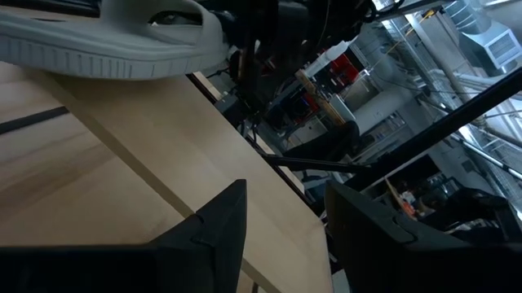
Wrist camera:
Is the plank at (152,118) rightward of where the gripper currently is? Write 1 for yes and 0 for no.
0
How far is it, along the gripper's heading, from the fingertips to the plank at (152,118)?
approx. 15.0 centimeters
